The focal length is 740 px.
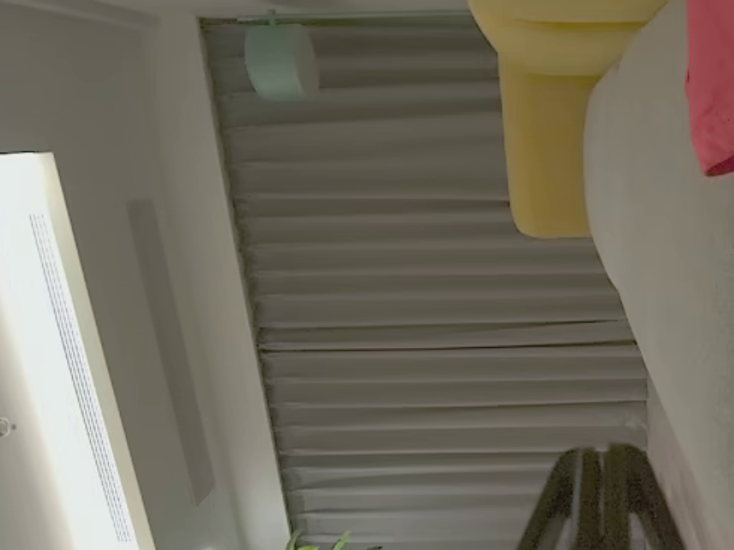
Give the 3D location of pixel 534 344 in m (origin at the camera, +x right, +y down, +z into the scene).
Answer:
(0.846, 0.342, 3.817)

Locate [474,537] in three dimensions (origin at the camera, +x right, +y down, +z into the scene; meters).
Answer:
(0.570, 1.494, 4.117)

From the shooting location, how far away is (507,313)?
382.2cm

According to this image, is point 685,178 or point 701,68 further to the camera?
point 685,178

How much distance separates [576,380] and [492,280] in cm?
69.0

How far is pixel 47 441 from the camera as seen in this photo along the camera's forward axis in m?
3.269

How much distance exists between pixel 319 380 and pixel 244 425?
0.461m

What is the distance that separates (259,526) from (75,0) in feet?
8.625

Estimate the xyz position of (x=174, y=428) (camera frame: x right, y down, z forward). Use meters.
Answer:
(-0.914, 0.759, 3.939)

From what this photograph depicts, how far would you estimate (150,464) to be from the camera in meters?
3.718

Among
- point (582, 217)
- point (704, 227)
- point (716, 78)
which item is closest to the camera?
point (716, 78)

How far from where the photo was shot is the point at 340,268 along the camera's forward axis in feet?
13.066

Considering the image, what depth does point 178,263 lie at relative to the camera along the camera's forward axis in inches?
160.30

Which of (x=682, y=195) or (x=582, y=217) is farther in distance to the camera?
(x=582, y=217)

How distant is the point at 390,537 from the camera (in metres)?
4.240

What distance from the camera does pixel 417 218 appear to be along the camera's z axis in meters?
3.836

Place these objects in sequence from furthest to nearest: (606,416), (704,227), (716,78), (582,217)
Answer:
(606,416) → (582,217) → (704,227) → (716,78)

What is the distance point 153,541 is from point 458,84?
254.4 cm

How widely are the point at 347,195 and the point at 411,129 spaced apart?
0.451 meters

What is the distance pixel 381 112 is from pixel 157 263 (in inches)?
49.54

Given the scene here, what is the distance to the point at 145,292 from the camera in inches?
149.66

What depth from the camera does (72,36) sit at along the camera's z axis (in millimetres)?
3457

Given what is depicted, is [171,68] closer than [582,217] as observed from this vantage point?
No
